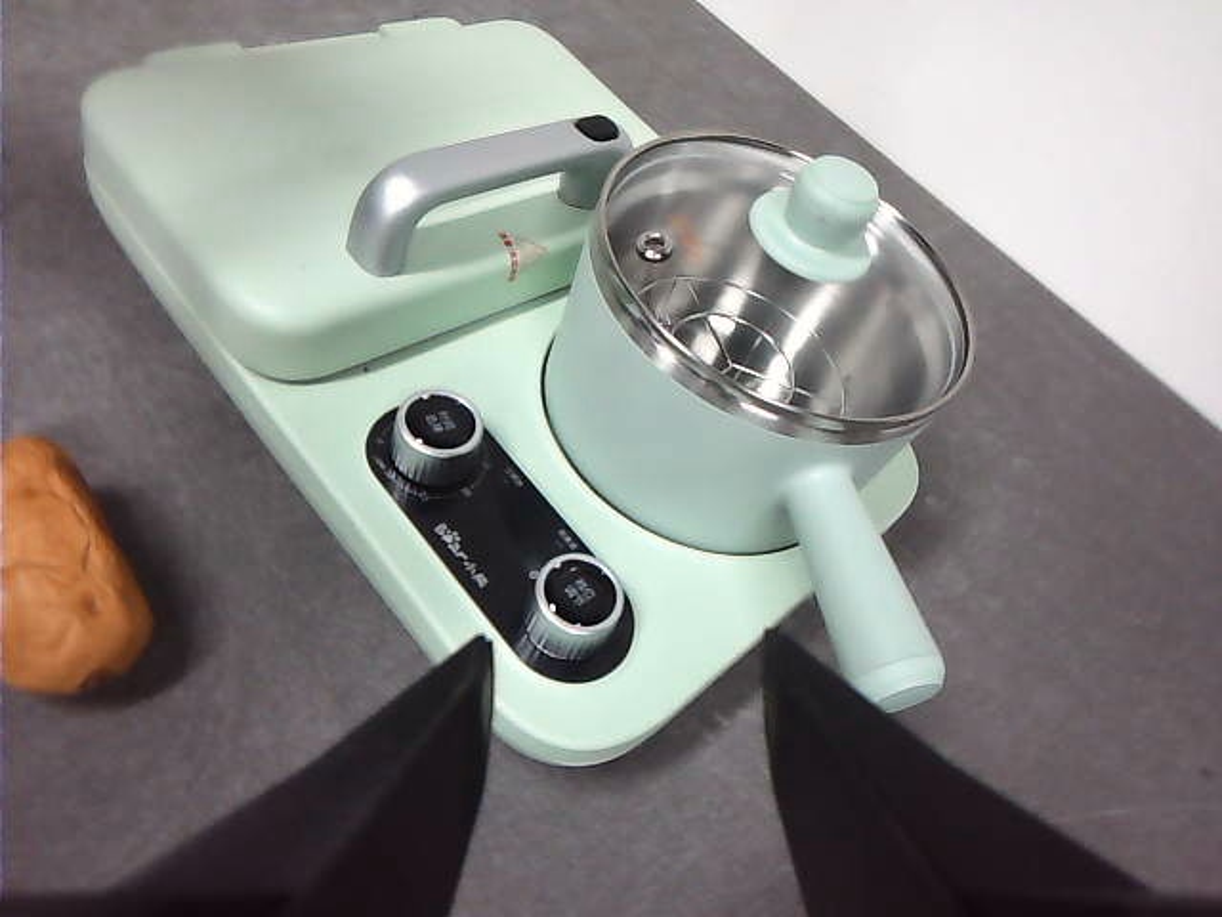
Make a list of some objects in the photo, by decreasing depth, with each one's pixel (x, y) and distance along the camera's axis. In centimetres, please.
1. mint green electric cooker: [373, 243]; 33.5 cm
2. glass pot lid: [776, 283]; 33.3 cm
3. mint green pot: [678, 444]; 31.3 cm
4. orange brown plush toy: [75, 616]; 28.3 cm

